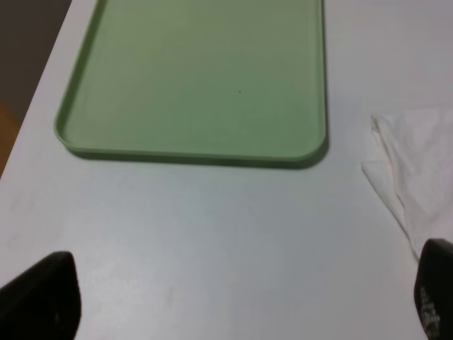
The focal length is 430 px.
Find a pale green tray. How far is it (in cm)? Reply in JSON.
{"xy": [214, 81], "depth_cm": 43.8}
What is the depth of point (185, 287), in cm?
31.7
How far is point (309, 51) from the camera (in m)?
0.455
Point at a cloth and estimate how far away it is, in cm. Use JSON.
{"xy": [409, 169], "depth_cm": 36.2}
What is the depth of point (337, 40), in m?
0.468
